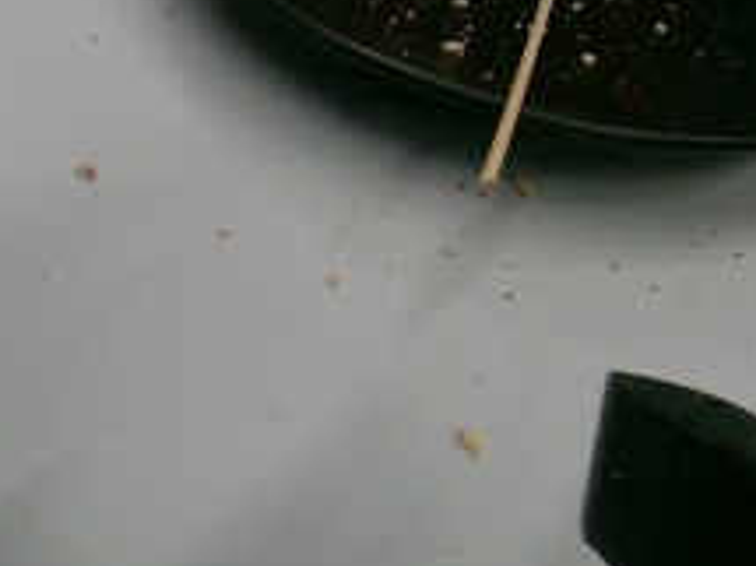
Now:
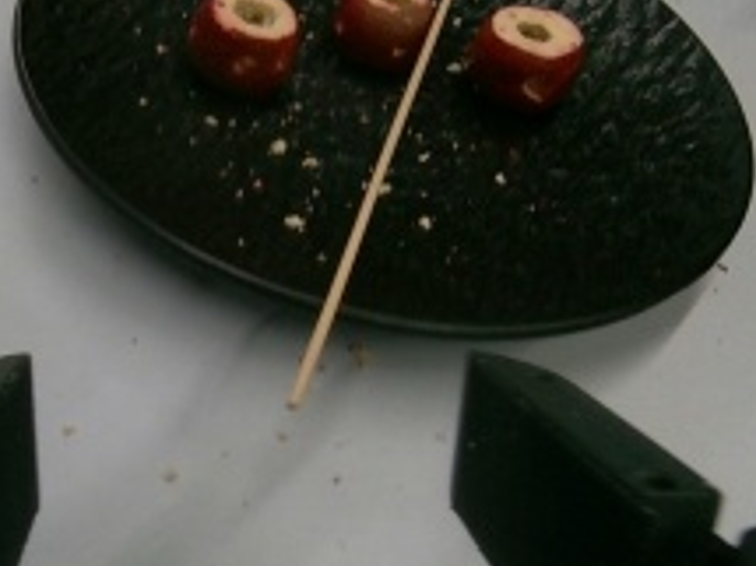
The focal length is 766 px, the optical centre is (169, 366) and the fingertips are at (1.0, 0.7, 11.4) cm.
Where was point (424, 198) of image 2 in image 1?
[582, 40]
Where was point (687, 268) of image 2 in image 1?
out of view
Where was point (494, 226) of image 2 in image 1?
[661, 66]
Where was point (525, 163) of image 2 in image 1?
[685, 17]
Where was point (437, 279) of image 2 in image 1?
[613, 102]
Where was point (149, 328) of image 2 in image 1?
[300, 149]
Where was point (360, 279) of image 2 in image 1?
[533, 94]
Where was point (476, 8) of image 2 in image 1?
out of view
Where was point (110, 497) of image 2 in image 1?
[272, 294]
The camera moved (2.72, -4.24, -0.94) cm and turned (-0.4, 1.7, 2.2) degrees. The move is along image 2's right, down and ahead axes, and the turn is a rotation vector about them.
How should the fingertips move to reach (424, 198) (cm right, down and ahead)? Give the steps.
Match in image 1: (582, 40)
Lens distortion: small
Without the rotation = (582, 40) rotated by (0.4, -1.7, -2.2) degrees = (542, 24)
Shift in y = 24 - 198 = -174 px
Pixels from centre = 24 - 366 = -342 px
Depth = (focal length * move down - pixels from centre * move ahead) / shift = (766 * (-4.24) - (-342) * (-0.94)) / (-174) = (-3247.84 - 321.48) / (-174) = -3569.32 / (-174) = 20.5 cm
Right of the camera = (x - centre x) * depth / focal length = (424 - 169) * 20.5 / 766 = 6.8 cm
Down from the camera = (y - centre y) * depth / focal length = (198 - 366) * 20.5 / 766 = -4.5 cm
Offset = (right, down, depth) - fingertips = (6.8, -4.5, 20.5) - (1.0, 0.7, 11.4) = (5.8, -5.2, 9.1) cm
Between the fingers? no
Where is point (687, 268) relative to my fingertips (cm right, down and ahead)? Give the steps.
Match in image 1: out of view, so can't triangulate
Estimated depth ≈ 17.9 cm
Right of the camera = (x - centre x) * depth / focal length = (687 - 169) * 17.9 / 766 = 12.1 cm
Down from the camera = (y - centre y) * depth / focal length = (268 - 366) * 17.9 / 766 = -2.3 cm
Offset = (right, down, depth) - fingertips = (12.1, -2.3, 17.9) - (1.0, 0.7, 11.4) = (11.1, -3.0, 6.5) cm
Between the fingers? no
